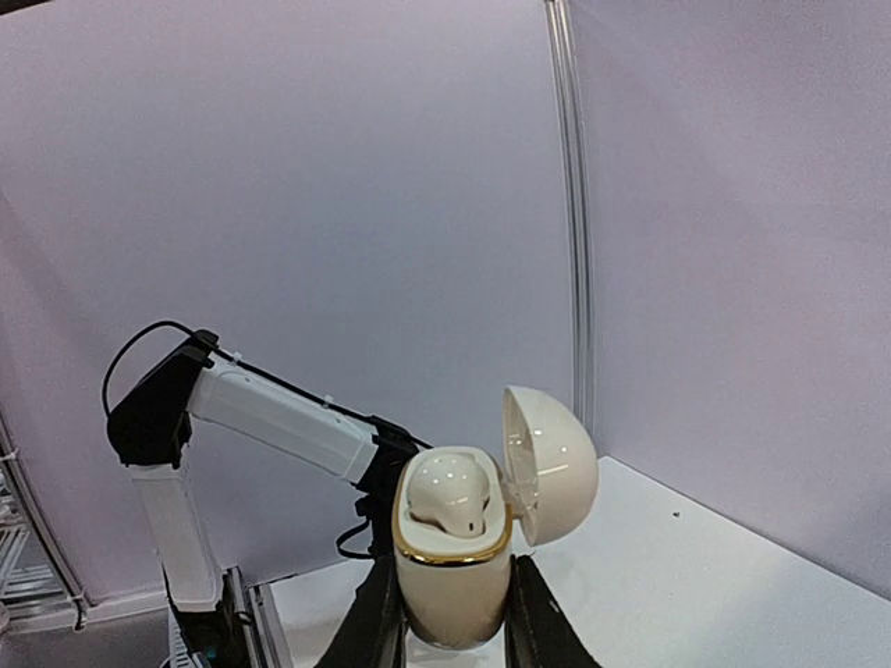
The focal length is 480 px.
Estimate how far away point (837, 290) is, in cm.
46.3
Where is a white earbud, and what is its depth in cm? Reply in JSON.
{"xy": [447, 494], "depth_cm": 8.1}
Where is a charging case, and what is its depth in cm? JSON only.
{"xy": [453, 578], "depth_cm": 7.5}
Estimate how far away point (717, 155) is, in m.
0.581
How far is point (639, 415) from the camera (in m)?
0.834
